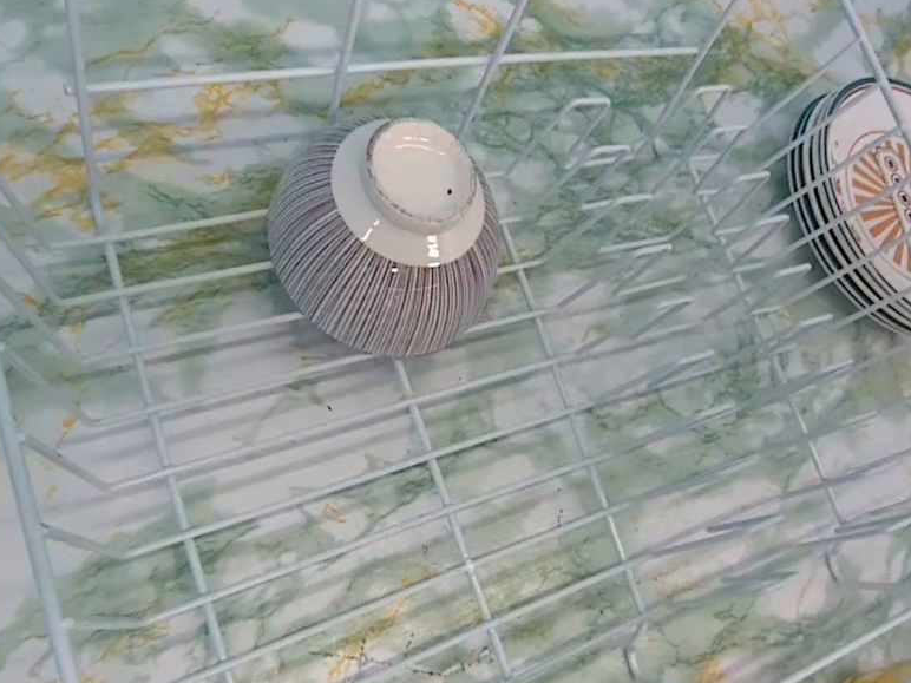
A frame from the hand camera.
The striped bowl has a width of 102 mm.
